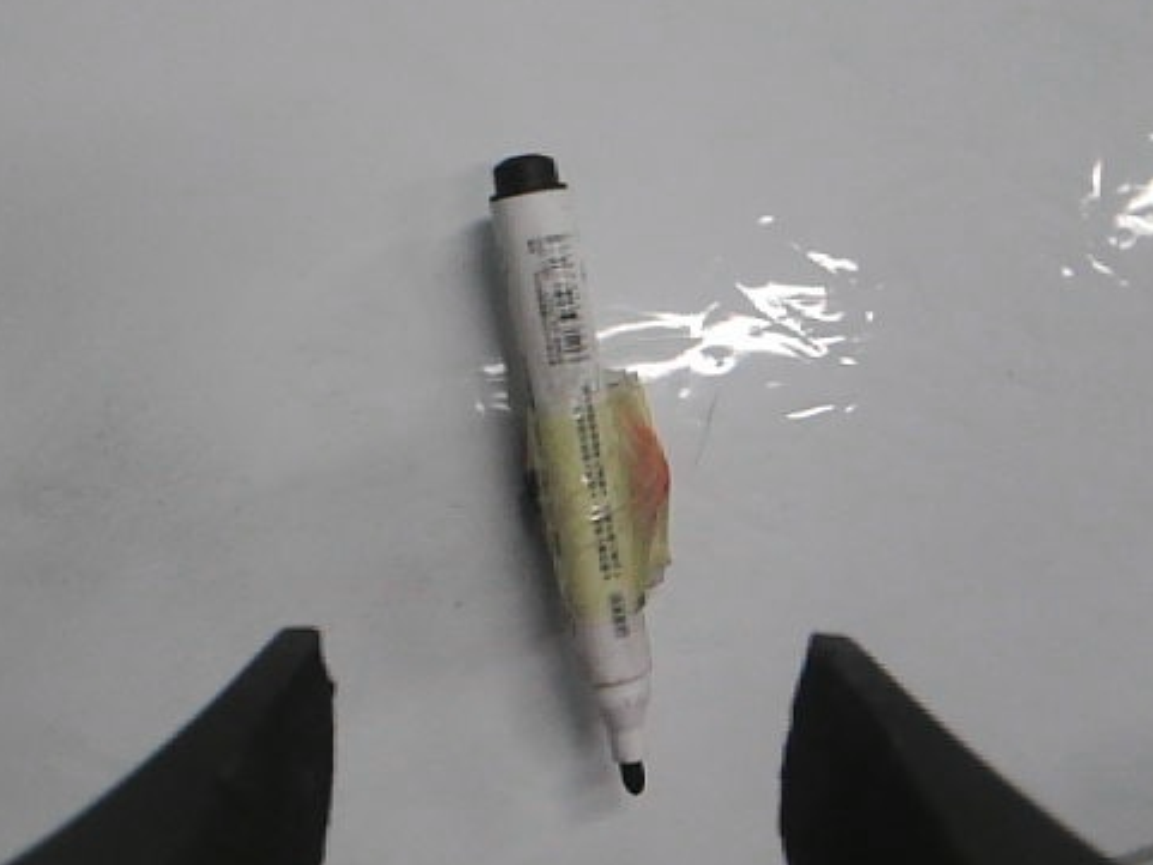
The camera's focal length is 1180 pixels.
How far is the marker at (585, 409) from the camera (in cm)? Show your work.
True span ~ 10.8 cm
Edge pixels: (526, 157), (649, 682)
Span in pixels = sqrt((649 - 526)**2 + (682 - 157)**2) = 539 px
Depth = focal length * true span / span in pixels = 1180 * 10.8 / 539 = 23.6 cm
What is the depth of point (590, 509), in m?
0.230
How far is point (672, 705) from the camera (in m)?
0.263
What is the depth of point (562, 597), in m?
0.257
